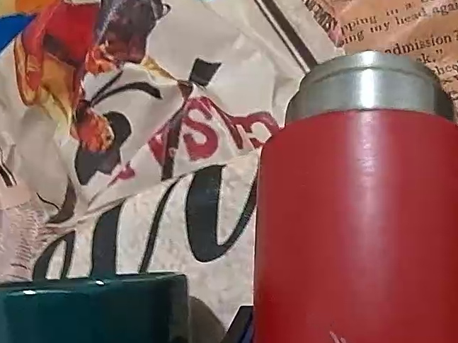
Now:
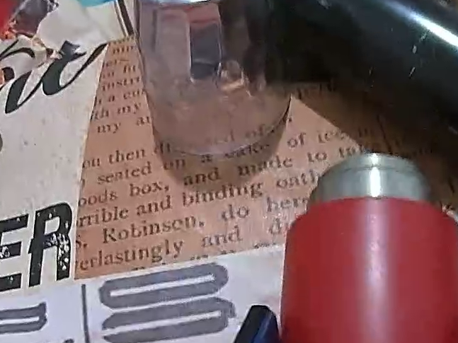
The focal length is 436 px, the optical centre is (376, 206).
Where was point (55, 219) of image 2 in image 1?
out of view
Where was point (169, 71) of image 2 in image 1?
out of view
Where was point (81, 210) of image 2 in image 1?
out of view
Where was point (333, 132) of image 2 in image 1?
out of view
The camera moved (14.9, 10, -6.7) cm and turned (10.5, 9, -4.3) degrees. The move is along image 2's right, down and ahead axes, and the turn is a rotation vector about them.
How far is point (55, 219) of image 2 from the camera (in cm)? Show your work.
Match in image 1: out of view, so can't triangulate
Depth ≈ 16.9 cm
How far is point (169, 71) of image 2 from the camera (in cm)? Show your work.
Match in image 1: out of view, so can't triangulate
Depth ≈ 15.7 cm
